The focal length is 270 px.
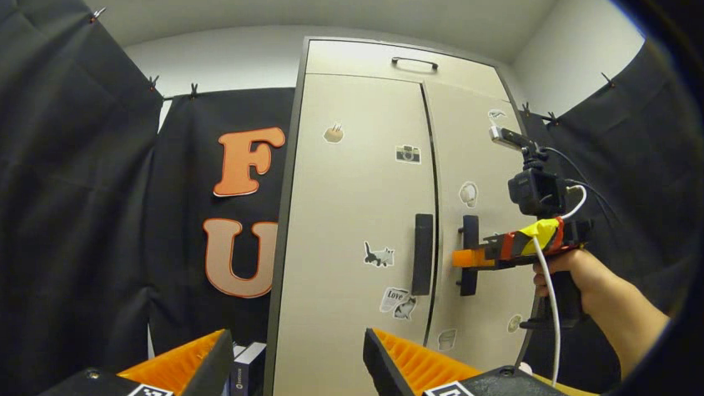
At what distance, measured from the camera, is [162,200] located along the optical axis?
883mm

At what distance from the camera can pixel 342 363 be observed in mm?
379

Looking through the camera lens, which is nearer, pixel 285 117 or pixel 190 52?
pixel 285 117

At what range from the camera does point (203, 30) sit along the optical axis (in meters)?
1.72

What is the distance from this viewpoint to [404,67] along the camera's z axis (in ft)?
1.92

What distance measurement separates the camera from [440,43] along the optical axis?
76.14 inches

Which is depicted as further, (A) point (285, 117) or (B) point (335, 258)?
(A) point (285, 117)

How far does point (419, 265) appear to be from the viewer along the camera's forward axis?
0.41 metres

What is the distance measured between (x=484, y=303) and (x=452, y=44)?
241.4cm

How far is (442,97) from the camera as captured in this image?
0.56 m

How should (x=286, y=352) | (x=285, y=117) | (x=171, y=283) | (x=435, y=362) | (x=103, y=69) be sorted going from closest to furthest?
(x=435, y=362) < (x=286, y=352) < (x=103, y=69) < (x=171, y=283) < (x=285, y=117)

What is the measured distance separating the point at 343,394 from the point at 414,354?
40.8 cm

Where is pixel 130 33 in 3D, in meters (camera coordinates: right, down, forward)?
(-2.040, -1.932, 1.435)

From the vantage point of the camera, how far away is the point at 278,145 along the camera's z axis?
1018 millimetres

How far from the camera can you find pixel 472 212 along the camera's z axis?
48.0 cm

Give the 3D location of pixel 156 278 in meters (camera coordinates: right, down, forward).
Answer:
(-0.749, 0.364, 0.793)

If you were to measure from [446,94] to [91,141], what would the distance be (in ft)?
3.44

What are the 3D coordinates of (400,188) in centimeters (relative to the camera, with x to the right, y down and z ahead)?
(8.9, -1.9, 47.7)

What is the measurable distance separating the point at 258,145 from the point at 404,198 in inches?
29.61

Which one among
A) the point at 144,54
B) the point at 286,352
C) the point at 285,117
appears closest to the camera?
the point at 286,352

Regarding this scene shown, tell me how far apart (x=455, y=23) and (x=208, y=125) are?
2.09 meters

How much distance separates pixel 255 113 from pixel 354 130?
0.76 meters

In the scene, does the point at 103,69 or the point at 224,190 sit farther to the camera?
the point at 224,190
